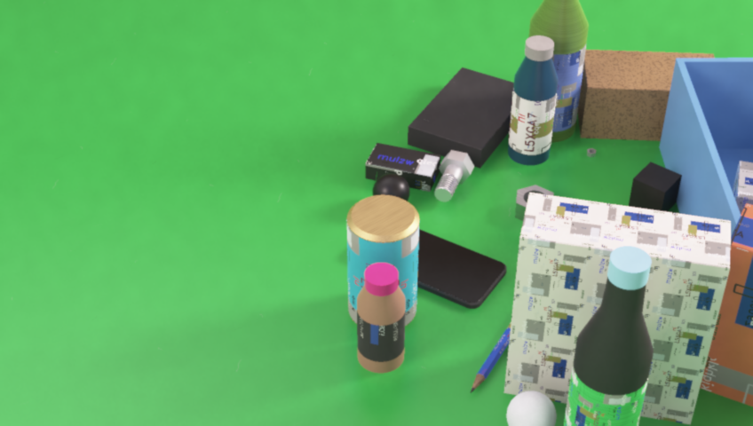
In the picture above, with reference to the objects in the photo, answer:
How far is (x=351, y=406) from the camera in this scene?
3.598 feet

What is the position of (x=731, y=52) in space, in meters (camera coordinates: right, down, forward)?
(0.449, -0.203, 1.550)

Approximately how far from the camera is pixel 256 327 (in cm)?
117.2

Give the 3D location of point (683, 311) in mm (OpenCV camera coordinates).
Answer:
(251, 81, 1000)

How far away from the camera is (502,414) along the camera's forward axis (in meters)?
1.090

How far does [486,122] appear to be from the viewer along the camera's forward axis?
1.385 m

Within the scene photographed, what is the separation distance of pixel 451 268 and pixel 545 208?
0.227m

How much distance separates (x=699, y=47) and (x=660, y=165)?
26.4cm

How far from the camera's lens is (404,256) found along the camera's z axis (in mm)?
1108

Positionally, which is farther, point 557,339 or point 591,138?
point 591,138

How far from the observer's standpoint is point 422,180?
4.347ft

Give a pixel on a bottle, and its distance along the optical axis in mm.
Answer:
(381, 319), 1083 mm

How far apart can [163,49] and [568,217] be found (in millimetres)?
726

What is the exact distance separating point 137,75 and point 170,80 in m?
0.044

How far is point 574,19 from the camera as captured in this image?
1.312 metres

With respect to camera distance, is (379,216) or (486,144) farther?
(486,144)

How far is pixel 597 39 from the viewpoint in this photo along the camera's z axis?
5.163 ft
